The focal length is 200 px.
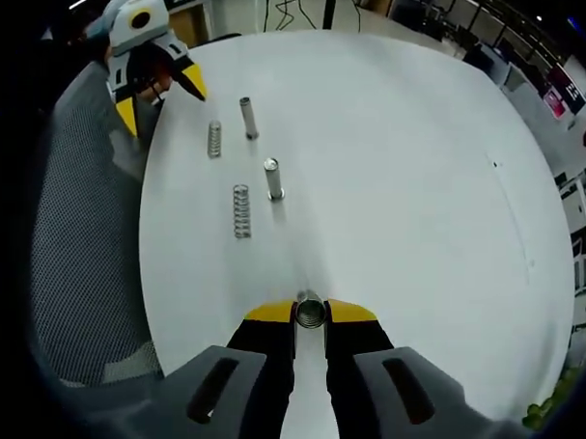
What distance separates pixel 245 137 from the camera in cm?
23.7

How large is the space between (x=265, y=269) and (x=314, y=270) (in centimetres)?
4.6

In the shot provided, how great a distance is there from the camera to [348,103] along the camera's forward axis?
261 mm

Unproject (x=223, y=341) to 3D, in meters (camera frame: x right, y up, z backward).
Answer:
(-0.067, -0.115, -0.161)

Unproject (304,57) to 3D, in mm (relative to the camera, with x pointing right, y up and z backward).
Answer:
(19, 320, -311)

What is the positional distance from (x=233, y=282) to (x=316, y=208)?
0.109 metres

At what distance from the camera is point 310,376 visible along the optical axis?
0.492ft

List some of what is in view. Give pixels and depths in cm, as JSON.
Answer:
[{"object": "springs", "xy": [241, 213], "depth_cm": 20.2}]

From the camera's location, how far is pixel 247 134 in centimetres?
23.0

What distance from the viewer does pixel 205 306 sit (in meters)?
0.173

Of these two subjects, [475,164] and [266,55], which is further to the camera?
[266,55]

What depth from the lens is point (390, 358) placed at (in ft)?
0.169

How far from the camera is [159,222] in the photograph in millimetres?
202

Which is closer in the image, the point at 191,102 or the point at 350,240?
the point at 350,240

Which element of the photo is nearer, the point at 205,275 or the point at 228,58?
the point at 205,275

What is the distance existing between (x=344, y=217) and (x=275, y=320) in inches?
5.41

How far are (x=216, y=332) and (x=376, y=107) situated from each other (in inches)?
14.12

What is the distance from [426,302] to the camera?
6.74 inches
